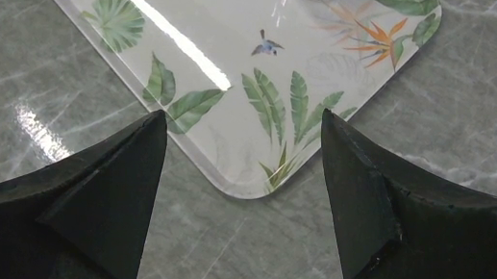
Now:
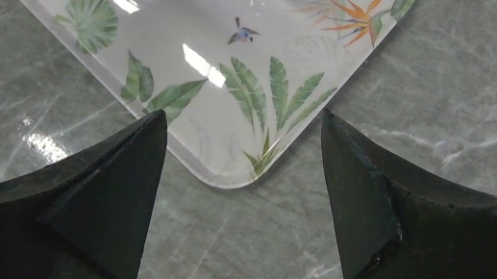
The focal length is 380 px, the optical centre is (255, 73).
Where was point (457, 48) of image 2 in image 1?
[474, 78]
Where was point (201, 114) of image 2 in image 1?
[220, 121]
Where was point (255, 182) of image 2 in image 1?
[270, 194]
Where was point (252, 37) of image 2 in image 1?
[276, 50]
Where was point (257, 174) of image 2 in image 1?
[273, 187]
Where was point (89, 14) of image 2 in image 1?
[116, 14]
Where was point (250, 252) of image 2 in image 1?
[260, 263]
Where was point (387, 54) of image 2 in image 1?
[406, 78]
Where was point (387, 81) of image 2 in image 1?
[405, 105]
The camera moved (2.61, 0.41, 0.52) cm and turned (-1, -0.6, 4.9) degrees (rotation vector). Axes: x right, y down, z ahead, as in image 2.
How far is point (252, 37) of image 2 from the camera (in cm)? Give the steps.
Match in image 1: (276, 50)
Lens distortion: small
Without the rotation = (276, 50) rotated by (1, 0.6, -4.9) degrees = (278, 41)
Parallax in x = 278 - 252 = 26 px
Pixels from centre = 278 - 255 = 23 px
Depth = (focal length * move right - pixels from centre * move ahead) / parallax = (380 * 2.61 - 23 * 0.52) / 26 = (991.8 - 11.96) / 26 = 979.84 / 26 = 37.7 cm
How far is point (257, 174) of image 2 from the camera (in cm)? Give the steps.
Match in image 1: (273, 187)
Lens distortion: small
Without the rotation = (273, 187) rotated by (1, 0.6, -4.9) degrees = (286, 178)
Parallax in x = 286 - 257 = 29 px
Pixels from centre = 286 - 255 = 31 px
Depth = (focal length * move right - pixels from centre * move ahead) / parallax = (380 * 2.61 - 31 * 0.52) / 29 = (991.8 - 16.12) / 29 = 975.68 / 29 = 33.6 cm
